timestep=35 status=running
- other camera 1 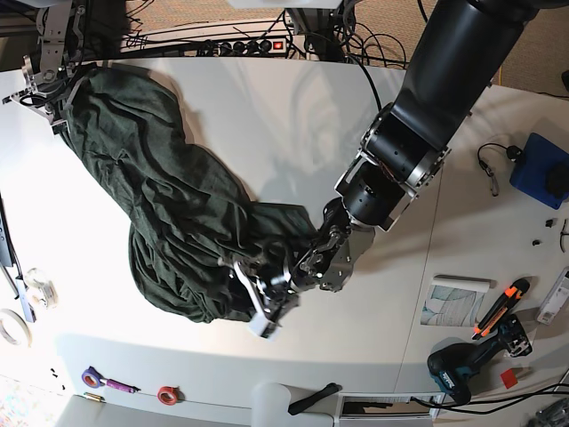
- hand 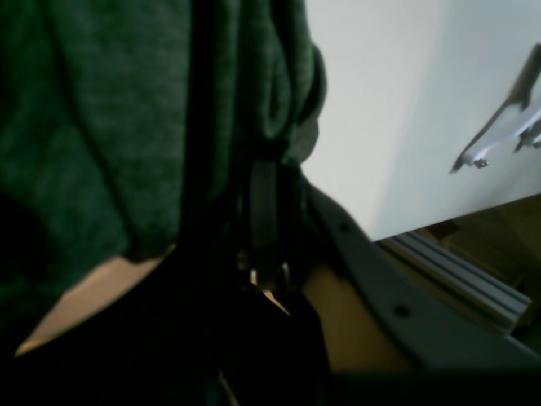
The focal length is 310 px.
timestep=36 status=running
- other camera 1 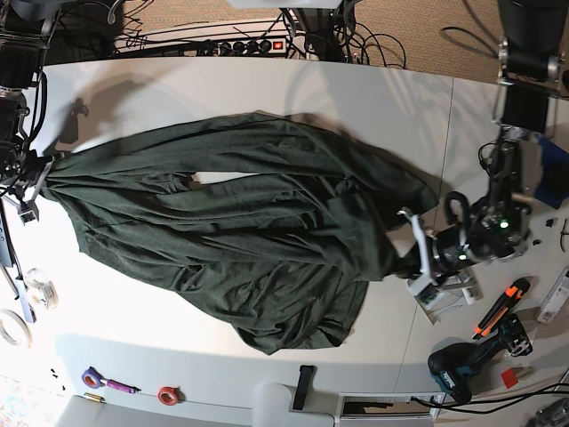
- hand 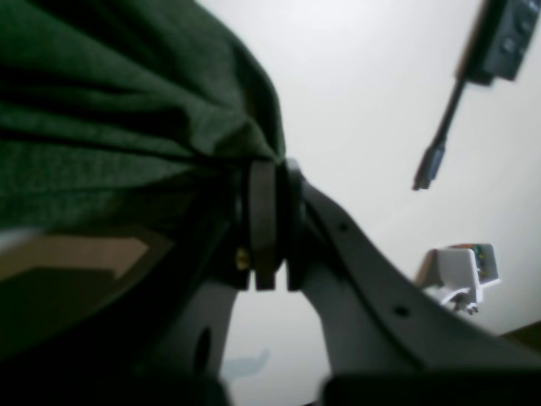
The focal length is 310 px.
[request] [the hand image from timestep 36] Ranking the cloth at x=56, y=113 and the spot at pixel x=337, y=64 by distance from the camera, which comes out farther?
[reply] spot at pixel x=337, y=64
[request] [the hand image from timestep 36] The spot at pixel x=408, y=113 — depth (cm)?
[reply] 18
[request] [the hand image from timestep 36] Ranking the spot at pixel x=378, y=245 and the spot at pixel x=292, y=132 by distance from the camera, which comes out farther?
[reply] spot at pixel x=378, y=245
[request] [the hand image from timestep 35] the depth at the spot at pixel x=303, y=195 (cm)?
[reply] 9
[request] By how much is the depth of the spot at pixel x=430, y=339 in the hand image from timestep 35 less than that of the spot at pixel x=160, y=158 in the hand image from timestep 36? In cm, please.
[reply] 6
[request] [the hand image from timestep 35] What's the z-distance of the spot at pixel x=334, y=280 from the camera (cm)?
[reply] 7
